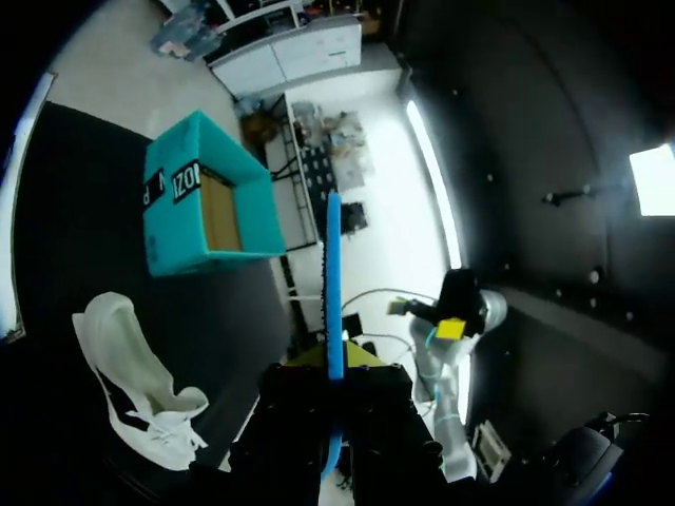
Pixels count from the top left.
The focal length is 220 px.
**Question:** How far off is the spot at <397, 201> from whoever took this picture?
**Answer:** 9.9 ft

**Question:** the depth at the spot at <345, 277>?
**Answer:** 10.3 ft

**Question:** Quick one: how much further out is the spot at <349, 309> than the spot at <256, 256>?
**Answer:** 8.8 ft

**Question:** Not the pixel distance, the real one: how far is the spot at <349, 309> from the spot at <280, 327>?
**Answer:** 7.8 ft

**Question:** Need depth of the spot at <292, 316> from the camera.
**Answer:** 9.9 ft

